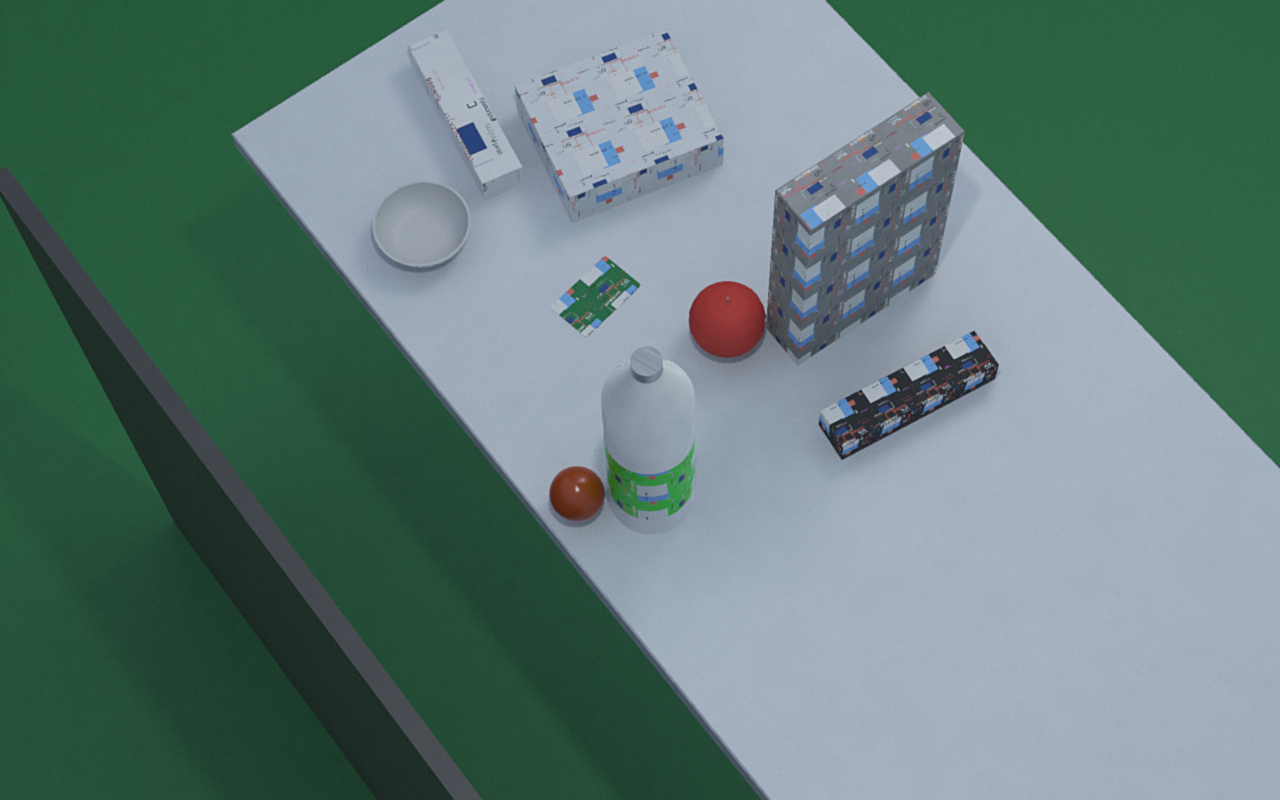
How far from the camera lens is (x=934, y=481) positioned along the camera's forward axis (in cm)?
236.0

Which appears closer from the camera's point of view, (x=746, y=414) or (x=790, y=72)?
(x=746, y=414)

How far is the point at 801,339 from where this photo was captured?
7.759ft

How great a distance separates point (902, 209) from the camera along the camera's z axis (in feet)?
7.41

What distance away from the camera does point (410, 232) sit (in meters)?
2.49

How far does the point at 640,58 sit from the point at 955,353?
0.48m

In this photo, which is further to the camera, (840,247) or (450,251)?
(450,251)

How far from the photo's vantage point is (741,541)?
7.664ft

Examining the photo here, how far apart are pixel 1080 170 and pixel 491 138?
122.8cm

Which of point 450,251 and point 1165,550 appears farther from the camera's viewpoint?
point 450,251

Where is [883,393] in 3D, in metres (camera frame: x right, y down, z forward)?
(0.250, -0.007, 2.364)

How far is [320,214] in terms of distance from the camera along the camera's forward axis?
2.51 metres

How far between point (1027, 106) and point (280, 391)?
1.19 meters

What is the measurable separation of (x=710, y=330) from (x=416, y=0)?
1.39 m

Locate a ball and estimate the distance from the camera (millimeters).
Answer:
(576, 493), 2303 millimeters

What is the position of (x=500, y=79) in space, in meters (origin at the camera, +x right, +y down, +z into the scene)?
(-0.156, -0.360, 2.578)

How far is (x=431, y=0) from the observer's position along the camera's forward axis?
11.714 feet

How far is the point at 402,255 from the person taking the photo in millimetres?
2476
